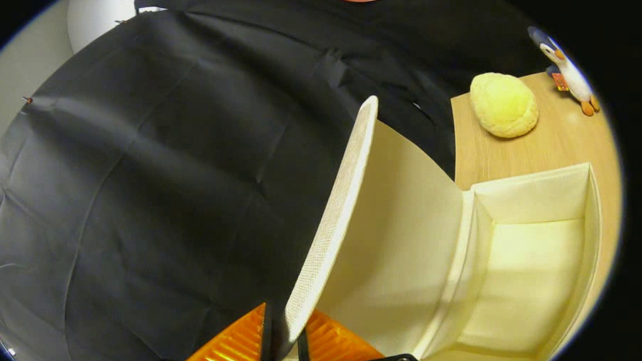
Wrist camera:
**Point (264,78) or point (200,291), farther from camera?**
point (264,78)

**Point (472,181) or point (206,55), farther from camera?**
point (206,55)

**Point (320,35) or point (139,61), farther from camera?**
point (320,35)

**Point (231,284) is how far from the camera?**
about 488 millimeters

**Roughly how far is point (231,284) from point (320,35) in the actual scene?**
about 956 millimeters

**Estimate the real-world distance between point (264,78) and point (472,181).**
about 688 millimeters

